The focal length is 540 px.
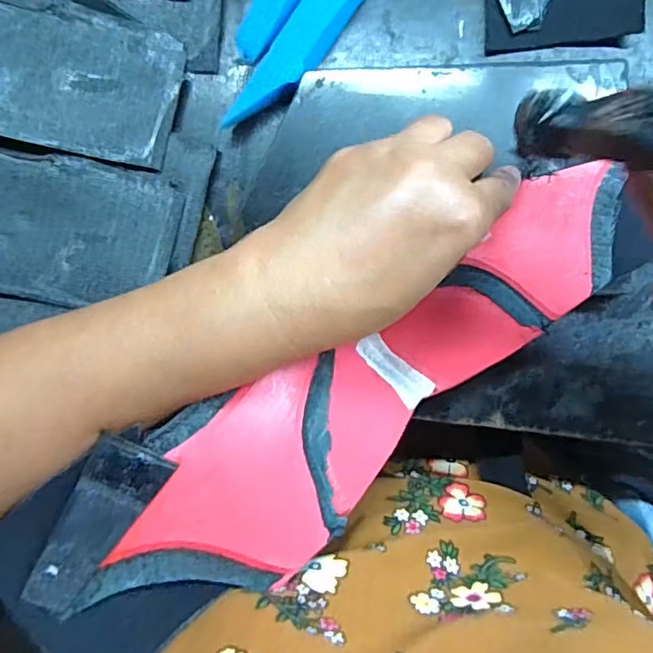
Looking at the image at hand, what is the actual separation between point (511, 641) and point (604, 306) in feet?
0.605

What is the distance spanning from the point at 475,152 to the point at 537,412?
164mm

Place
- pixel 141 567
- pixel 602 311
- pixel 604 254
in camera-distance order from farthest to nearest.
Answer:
pixel 602 311
pixel 604 254
pixel 141 567

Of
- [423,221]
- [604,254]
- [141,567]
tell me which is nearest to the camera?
[423,221]

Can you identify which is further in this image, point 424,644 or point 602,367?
point 602,367

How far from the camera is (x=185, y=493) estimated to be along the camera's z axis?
0.763 feet

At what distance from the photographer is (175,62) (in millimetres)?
316

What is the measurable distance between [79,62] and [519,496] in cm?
37.1

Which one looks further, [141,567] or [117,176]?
[117,176]

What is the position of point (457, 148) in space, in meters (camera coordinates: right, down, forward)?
(0.057, -0.078, 0.225)

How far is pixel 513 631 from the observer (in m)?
0.222

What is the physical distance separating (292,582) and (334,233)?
14.6 cm

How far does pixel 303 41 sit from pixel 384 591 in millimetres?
289

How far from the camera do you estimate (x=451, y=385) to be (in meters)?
0.296

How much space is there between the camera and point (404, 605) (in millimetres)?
246

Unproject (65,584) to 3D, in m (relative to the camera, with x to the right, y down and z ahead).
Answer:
(-0.100, 0.097, 0.223)

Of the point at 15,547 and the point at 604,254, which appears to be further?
the point at 604,254

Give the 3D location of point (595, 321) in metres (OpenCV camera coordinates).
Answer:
(0.157, -0.005, 0.312)

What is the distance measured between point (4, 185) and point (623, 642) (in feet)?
1.231

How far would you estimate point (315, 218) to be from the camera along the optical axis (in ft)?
0.708

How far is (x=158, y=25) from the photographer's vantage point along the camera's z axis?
31.3 centimetres

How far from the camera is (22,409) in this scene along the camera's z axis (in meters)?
0.212

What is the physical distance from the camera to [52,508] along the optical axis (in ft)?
0.739
